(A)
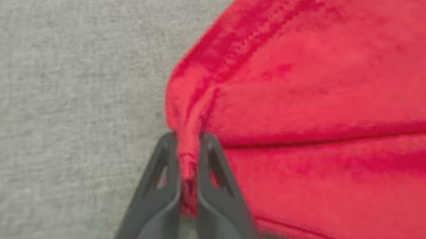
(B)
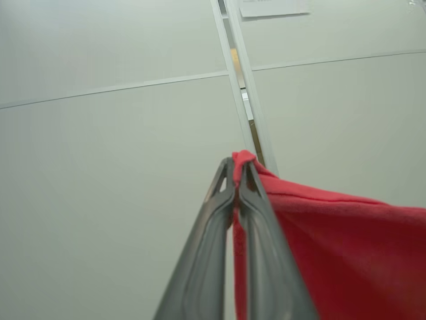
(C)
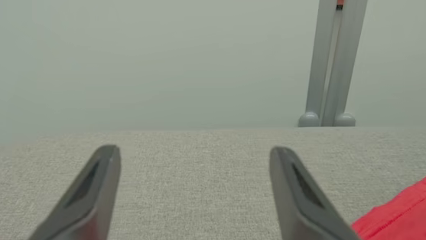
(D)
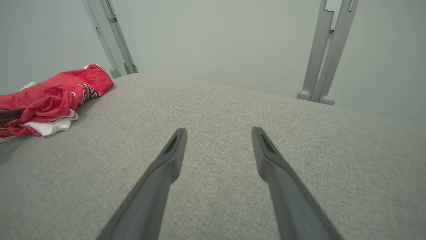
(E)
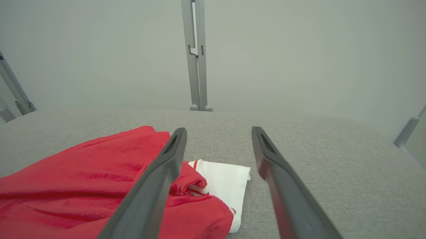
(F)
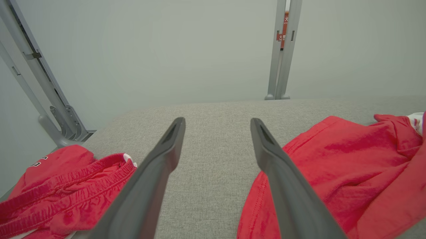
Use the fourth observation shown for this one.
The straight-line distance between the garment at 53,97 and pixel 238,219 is thirteen inches.
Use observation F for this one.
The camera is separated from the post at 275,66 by twenty-six inches.
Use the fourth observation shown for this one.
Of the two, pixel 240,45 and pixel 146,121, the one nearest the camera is pixel 146,121.
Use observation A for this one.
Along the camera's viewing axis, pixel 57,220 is four inches out.
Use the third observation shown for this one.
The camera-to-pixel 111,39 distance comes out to twenty-seven inches.
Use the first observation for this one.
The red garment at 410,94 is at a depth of five inches.
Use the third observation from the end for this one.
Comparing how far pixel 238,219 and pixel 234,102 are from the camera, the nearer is pixel 238,219.
